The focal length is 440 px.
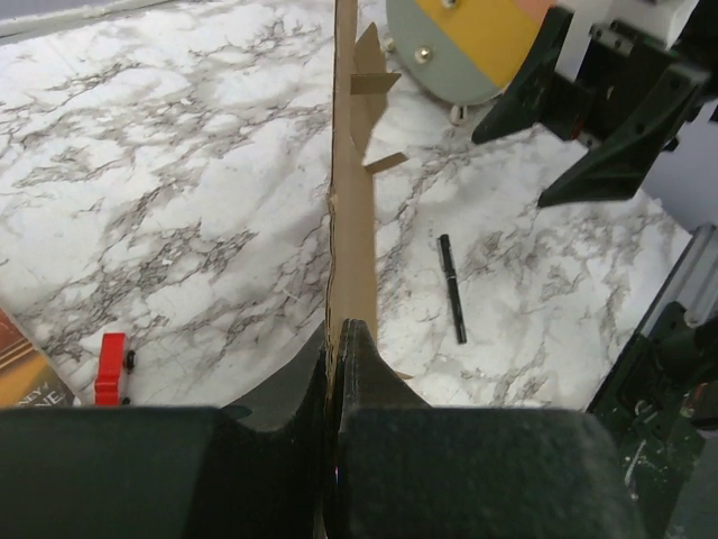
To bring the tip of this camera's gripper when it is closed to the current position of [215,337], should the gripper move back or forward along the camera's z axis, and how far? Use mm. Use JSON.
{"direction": "forward", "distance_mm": 247}

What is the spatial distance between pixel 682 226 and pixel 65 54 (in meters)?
0.891

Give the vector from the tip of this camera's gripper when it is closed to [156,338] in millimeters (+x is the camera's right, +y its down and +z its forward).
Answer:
(-172, 36, 231)

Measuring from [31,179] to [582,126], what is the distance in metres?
0.505

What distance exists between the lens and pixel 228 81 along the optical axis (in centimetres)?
53.0

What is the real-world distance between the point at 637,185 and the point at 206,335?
1.251 feet

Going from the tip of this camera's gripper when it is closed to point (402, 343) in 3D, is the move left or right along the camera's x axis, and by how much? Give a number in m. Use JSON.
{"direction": "right", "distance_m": 0.047}

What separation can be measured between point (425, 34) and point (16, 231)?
1.664ft

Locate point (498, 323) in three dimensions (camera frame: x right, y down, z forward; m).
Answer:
(0.154, 0.055, 0.499)

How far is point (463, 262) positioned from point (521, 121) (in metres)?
0.175

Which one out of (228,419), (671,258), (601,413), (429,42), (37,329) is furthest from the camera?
(671,258)

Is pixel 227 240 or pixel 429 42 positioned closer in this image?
pixel 227 240

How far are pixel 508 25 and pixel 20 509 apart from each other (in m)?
0.572

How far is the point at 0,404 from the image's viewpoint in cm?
31.0

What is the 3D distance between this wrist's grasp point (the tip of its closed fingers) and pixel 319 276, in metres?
0.308

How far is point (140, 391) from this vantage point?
0.359 m

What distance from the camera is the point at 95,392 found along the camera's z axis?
316 mm

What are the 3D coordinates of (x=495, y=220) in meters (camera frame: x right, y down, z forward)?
(0.170, -0.071, 0.566)

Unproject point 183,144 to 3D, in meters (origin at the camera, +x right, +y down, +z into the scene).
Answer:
(-0.195, -0.142, 0.473)

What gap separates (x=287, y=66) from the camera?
1.877 ft

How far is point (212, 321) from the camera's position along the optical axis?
401 millimetres

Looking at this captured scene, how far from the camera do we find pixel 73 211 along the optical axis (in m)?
0.406

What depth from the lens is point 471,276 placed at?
20.28 inches

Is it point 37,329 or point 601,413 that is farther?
point 601,413

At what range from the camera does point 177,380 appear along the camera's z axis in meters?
0.371

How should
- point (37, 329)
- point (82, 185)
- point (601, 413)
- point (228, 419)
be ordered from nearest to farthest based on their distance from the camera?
point (228, 419), point (37, 329), point (82, 185), point (601, 413)
